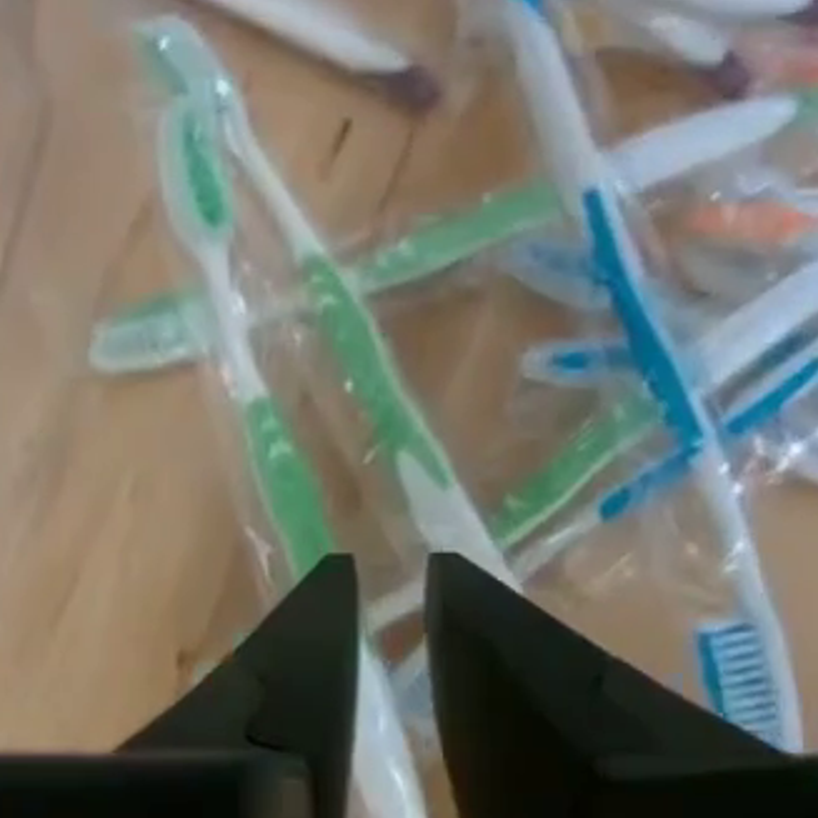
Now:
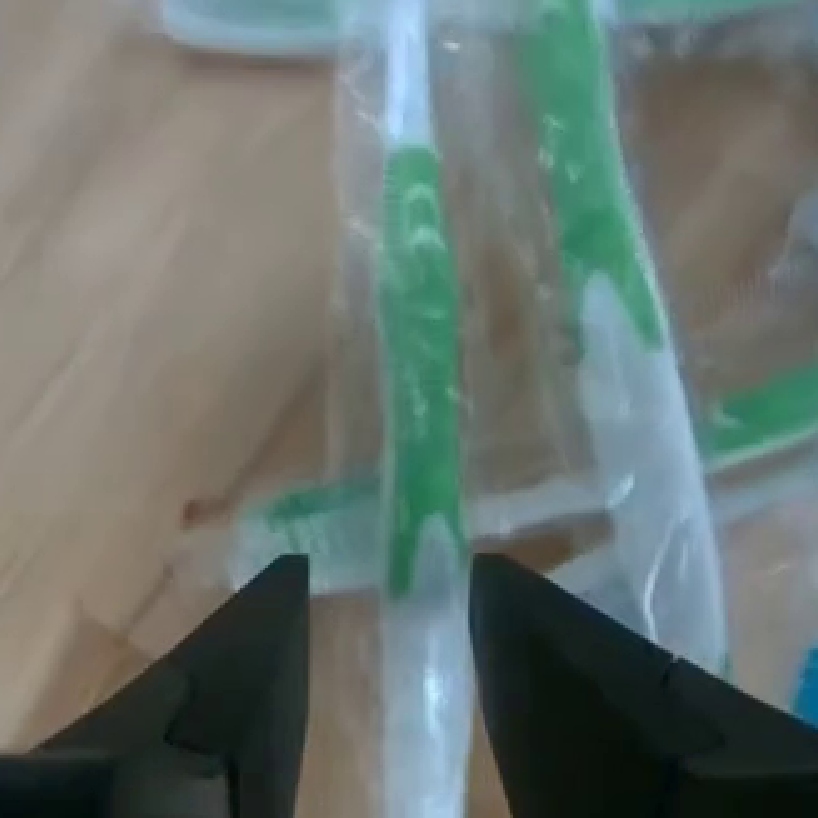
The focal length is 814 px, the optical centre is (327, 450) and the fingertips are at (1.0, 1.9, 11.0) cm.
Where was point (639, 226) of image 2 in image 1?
[417, 413]
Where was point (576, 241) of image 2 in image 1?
[381, 431]
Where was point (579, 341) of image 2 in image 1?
[402, 498]
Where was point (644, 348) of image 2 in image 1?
[440, 489]
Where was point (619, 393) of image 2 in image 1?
[433, 521]
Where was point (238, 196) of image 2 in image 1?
[159, 455]
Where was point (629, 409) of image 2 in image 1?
[441, 528]
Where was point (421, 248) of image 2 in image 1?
[278, 457]
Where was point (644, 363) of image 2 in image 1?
[443, 499]
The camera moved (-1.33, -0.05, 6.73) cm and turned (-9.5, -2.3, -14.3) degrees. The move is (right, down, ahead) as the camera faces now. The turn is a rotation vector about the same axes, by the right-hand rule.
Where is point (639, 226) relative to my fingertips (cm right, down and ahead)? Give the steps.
Same point in image 1: (417, 413)
Lens distortion: small
Corrected for the turn = (417, 413) rotated by (9.5, 2.3, 14.3) degrees = (476, 305)
Disparity in x = 476 - 639 = -163 px
Pixels from centre = 476 - 327 = 149 px
Depth = (focal length × move right - pixels from centre × move ahead) / disparity = (814 × (-1.33) - 149 × 6.73) / (-163) = (-1082.62 - 1002.77) / (-163) = -2085.39 / (-163) = 12.8 cm
Right of the camera = (x - centre x) × depth / focal length = (639 - 327) × 12.8 / 814 = 4.9 cm
Down from the camera = (y - centre y) × depth / focal length = (226 - 450) × 12.8 / 814 = -3.5 cm
From the fingertips = (right, down, depth) - fingertips = (4.9, -3.5, 12.8) - (1.0, 1.9, 11.0) = (3.9, -5.4, 1.8) cm
Would closing now pinch that exact spot? no
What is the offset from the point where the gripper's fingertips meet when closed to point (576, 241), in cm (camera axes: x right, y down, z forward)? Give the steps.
Same point in image 1: (381, 431)
Lens distortion: small
Corrected for the turn = (381, 431) rotated by (9.5, 2.3, 14.3) degrees = (435, 314)
Disparity in x = 435 - 576 = -141 px
Pixels from centre = 435 - 327 = 108 px
Depth = (focal length × move right - pixels from centre × move ahead) / disparity = (814 × (-1.33) - 108 × 6.73) / (-141) = (-1082.62 - 726.84) / (-141) = -1809.46 / (-141) = 12.8 cm
Right of the camera = (x - centre x) × depth / focal length = (576 - 327) × 12.8 / 814 = 3.9 cm
Down from the camera = (y - centre y) × depth / focal length = (241 - 450) × 12.8 / 814 = -3.3 cm
From the fingertips = (right, down, depth) - fingertips = (3.9, -3.3, 12.8) - (1.0, 1.9, 11.0) = (2.9, -5.2, 1.8) cm
Would closing now pinch that exact spot? no
